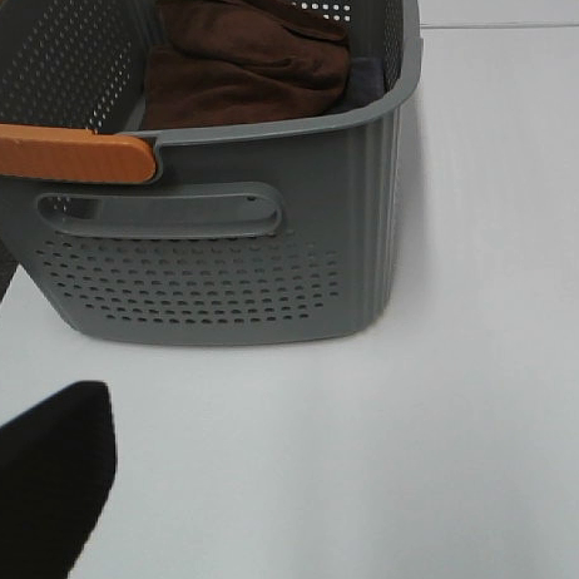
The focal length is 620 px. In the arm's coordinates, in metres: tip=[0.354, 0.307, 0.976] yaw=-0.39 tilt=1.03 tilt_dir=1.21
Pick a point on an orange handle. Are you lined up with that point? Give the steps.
Orange handle: pixel (57, 153)
Spot straight below the gripper: below the picture
Error right in the picture ≈ -0.127 m
Error up in the picture ≈ 0.147 m
Picture right, in the arm's axes = (cos(yaw), sin(yaw)) = (cos(-0.39), sin(-0.39)) = (0.925, -0.380)
Picture up, in the arm's axes = (-sin(yaw), cos(yaw)) = (0.380, 0.925)
Move = error right * picture right + error up * picture up = -0.127 * (0.925, -0.380) + 0.147 * (0.380, 0.925) = (-0.062, 0.184) m
New position = tip + move = (0.354, 0.307) + (-0.062, 0.184) = (0.292, 0.491) m
Length of the move = sqrt((-0.062)^2 + 0.184^2) = 0.194 m
Lined up (within 0.02 m)? 0.194 >= 0.02, so no
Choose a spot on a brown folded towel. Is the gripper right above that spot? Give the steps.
Brown folded towel: pixel (245, 64)
Spot straight below the gripper: below the picture
Error right in the picture ≈ -0.100 m
Error up in the picture ≈ 0.395 m
Picture right, in the arm's axes = (cos(yaw), sin(yaw)) = (cos(-0.39), sin(-0.39)) = (0.925, -0.380)
Picture up, in the arm's axes = (-sin(yaw), cos(yaw)) = (0.380, 0.925)
Move = error right * picture right + error up * picture up = -0.100 * (0.925, -0.380) + 0.395 * (0.380, 0.925) = (0.058, 0.403) m
New position = tip + move = (0.354, 0.307) + (0.058, 0.403) = (0.412, 0.710) m
Length of the move = sqrt(0.058^2 + 0.403^2) = 0.407 m
Lined up (within 0.02 m)? 0.407 >= 0.02, so no
